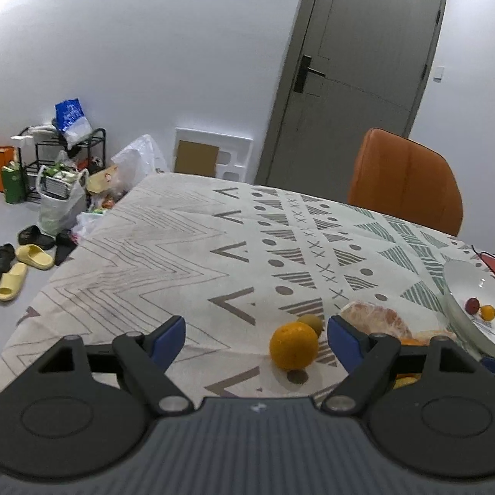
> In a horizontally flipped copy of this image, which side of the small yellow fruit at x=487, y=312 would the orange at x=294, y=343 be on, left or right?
right
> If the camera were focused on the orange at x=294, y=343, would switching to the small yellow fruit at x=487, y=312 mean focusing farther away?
yes
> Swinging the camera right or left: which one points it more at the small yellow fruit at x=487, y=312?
right
